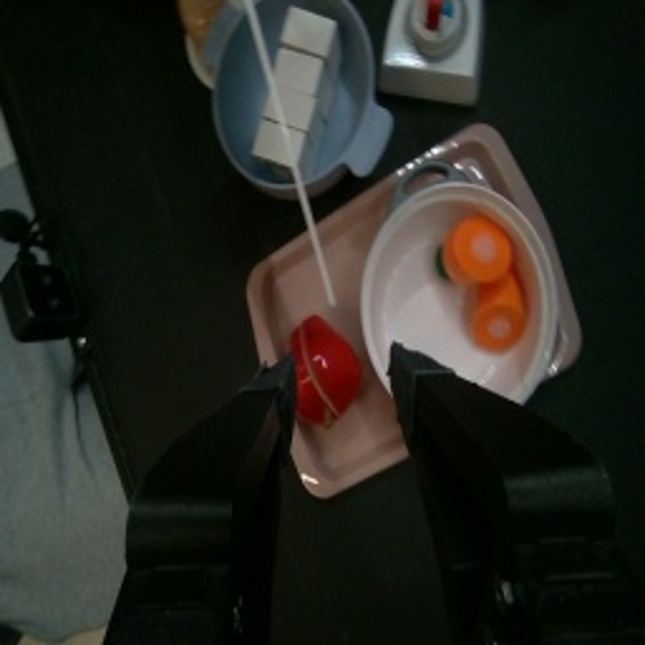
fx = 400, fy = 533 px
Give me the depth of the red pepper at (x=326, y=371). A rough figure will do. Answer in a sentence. The red pepper at (x=326, y=371) has a depth from the camera of 27 centimetres.
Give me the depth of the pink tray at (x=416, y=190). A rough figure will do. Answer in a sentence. The pink tray at (x=416, y=190) has a depth from the camera of 27 centimetres.
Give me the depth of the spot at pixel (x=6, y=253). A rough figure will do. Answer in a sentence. The spot at pixel (x=6, y=253) has a depth from the camera of 41 centimetres.
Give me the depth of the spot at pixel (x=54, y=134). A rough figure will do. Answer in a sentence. The spot at pixel (x=54, y=134) has a depth from the camera of 38 centimetres.
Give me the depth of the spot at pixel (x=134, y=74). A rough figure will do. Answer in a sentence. The spot at pixel (x=134, y=74) has a depth from the camera of 37 centimetres.
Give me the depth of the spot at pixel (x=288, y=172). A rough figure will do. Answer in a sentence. The spot at pixel (x=288, y=172) has a depth from the camera of 29 centimetres.
